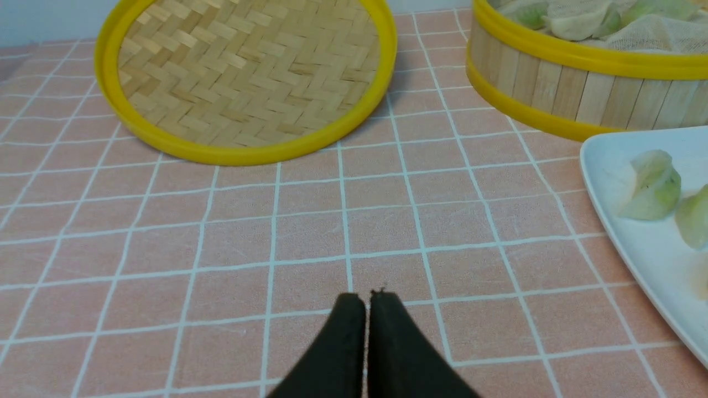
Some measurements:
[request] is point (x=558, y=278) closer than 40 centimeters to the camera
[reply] yes
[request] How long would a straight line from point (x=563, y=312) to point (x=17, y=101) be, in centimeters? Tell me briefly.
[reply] The straight-line distance between point (x=563, y=312) and point (x=17, y=101) is 50 centimeters.
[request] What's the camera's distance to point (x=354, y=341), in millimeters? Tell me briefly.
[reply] Seen from the camera, point (x=354, y=341) lies at a depth of 91 millimeters.
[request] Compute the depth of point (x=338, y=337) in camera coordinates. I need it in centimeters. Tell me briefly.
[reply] Measured from the camera, point (x=338, y=337) is 9 centimeters away.
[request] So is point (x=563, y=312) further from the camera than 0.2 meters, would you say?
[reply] yes
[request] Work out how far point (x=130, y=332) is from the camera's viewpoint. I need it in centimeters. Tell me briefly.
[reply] The range from the camera to point (x=130, y=332) is 28 centimeters.
